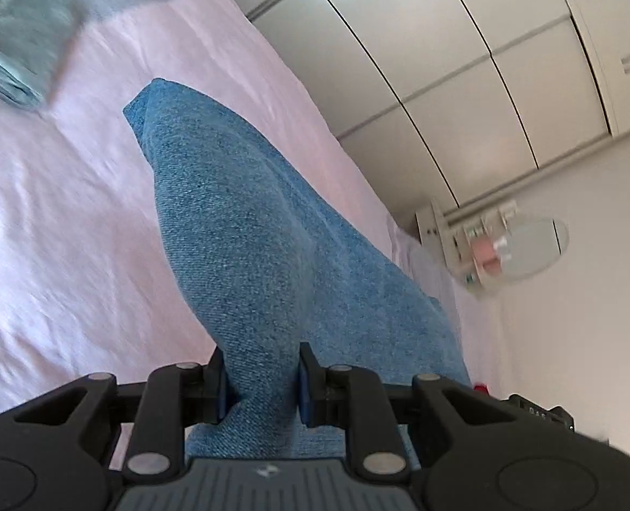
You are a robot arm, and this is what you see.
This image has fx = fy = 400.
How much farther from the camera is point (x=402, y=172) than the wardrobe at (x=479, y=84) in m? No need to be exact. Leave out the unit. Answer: 0.4
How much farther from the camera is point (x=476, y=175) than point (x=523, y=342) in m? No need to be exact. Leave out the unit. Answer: 0.7
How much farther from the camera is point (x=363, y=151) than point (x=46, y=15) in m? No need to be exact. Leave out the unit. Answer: 2.0
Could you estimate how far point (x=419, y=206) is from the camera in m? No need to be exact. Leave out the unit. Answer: 2.6
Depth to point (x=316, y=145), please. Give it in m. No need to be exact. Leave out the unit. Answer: 1.2
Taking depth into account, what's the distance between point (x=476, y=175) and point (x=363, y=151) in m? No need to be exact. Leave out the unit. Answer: 0.8
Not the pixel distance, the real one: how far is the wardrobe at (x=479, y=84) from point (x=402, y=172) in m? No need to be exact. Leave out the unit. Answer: 0.7
